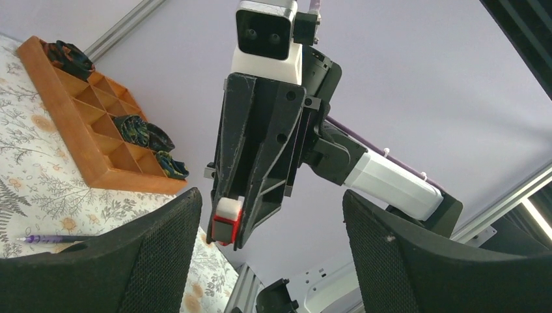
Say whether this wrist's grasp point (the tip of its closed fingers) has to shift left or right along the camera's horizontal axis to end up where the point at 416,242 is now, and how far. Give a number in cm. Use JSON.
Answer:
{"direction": "right", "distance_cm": 4.3}

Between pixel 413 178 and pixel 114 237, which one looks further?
pixel 413 178

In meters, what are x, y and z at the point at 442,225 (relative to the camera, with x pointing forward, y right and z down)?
(0.418, 0.250, 0.100)

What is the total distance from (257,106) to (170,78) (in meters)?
0.674

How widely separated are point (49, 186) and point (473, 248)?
0.500 metres

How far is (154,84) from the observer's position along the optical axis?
2.603ft

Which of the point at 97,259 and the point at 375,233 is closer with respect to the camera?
the point at 97,259

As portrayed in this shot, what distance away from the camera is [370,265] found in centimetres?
10.8

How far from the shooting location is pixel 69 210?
1.312 feet

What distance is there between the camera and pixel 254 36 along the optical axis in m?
0.212

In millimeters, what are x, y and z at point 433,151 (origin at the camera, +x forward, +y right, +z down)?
(784, 441, -22)

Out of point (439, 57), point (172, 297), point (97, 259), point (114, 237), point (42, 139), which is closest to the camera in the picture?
point (97, 259)

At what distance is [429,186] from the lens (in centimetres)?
41.1

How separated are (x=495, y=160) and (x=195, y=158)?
850 millimetres

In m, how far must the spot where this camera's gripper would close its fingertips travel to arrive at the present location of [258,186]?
0.037

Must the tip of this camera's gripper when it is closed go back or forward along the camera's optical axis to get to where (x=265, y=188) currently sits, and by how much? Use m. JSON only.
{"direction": "forward", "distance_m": 0.056}

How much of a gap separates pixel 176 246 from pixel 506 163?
961mm

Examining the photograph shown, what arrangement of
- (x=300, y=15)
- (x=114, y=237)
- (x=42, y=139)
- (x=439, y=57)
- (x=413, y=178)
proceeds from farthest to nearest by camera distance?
(x=439, y=57) > (x=42, y=139) > (x=413, y=178) > (x=300, y=15) > (x=114, y=237)

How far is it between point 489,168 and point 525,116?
173 millimetres

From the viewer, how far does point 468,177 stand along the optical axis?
78.5cm

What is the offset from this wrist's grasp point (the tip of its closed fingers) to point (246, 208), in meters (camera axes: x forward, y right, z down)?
(0.024, -0.017, 0.012)

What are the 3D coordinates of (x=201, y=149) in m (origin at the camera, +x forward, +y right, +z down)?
(0.797, -0.216, -0.028)

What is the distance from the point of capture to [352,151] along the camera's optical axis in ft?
1.106

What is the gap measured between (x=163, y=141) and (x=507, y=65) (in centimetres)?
94.9

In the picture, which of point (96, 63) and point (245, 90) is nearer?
point (245, 90)

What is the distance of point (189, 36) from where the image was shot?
786mm

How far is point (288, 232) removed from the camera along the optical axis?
80.3 cm
